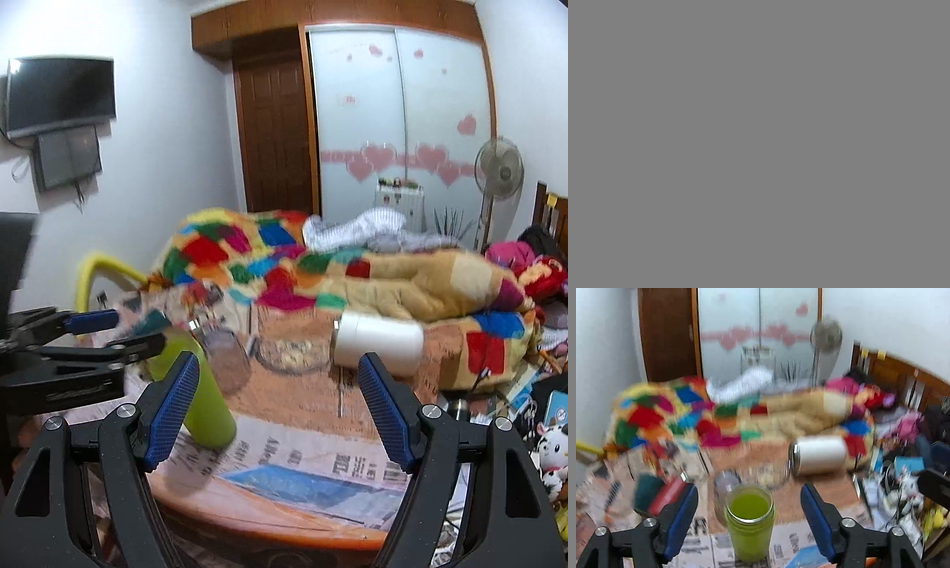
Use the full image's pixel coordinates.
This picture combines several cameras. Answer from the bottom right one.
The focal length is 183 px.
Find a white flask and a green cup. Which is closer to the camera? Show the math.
White flask: pixel (819, 456), depth: about 40.7 cm
Green cup: pixel (750, 528), depth: about 18.5 cm
Compare the depths: 18.5 < 40.7
Closer to the camera: green cup
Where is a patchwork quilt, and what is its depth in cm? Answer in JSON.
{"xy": [690, 414], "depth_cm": 88.4}
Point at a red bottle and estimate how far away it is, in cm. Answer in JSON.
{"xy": [666, 495], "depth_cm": 34.4}
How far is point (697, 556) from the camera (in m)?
0.289
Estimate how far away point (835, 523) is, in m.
0.079
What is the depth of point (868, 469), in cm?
69.2
